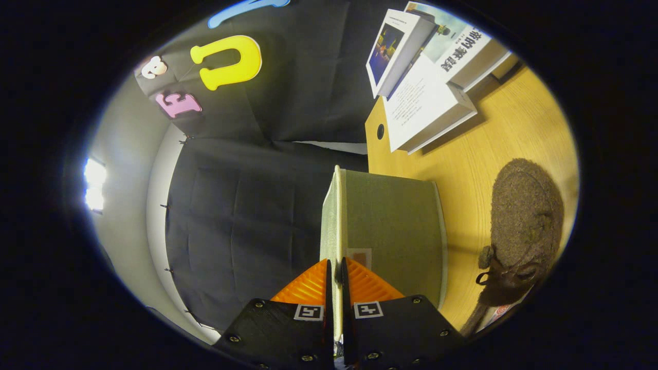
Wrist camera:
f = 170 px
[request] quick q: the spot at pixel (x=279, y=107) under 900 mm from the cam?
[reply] Yes
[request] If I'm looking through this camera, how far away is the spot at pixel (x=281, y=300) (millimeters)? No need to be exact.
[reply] 75 mm
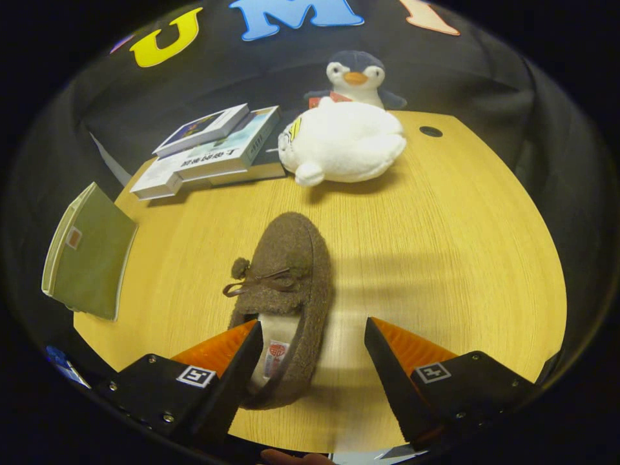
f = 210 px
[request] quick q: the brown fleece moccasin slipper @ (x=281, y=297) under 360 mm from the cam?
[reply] Yes
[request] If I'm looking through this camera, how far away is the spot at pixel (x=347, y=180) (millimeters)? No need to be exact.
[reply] 275 mm
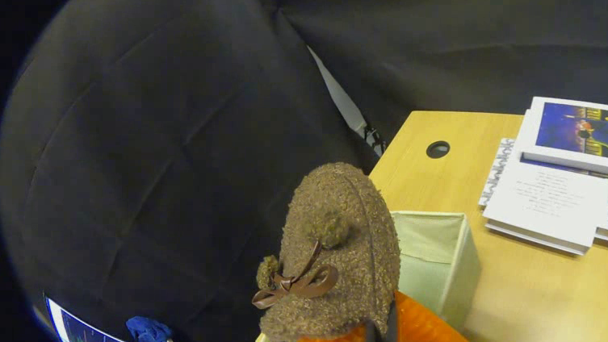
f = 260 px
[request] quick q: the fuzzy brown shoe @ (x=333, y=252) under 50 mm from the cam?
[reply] No
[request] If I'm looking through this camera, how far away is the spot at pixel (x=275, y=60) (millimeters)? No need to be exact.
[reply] 831 mm
